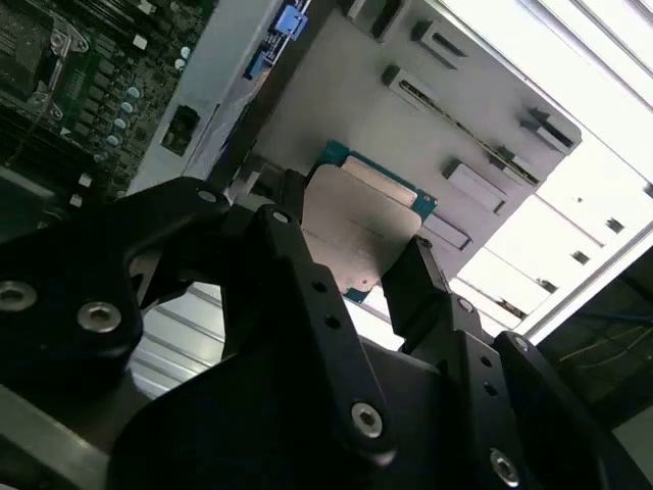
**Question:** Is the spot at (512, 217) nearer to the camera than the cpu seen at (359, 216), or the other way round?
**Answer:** cpu seen at (359, 216)

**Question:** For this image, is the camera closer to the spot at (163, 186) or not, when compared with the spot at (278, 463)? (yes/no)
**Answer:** no

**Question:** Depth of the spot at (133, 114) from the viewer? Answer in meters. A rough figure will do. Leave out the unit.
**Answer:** 0.30

